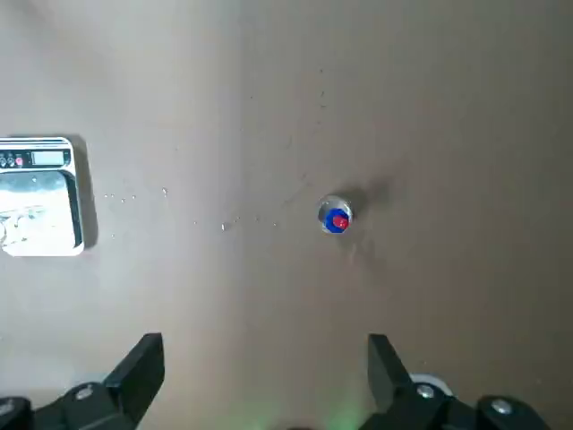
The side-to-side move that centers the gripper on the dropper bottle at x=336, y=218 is 7.6 cm to the right.
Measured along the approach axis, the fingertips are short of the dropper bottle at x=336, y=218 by 34.3 cm.
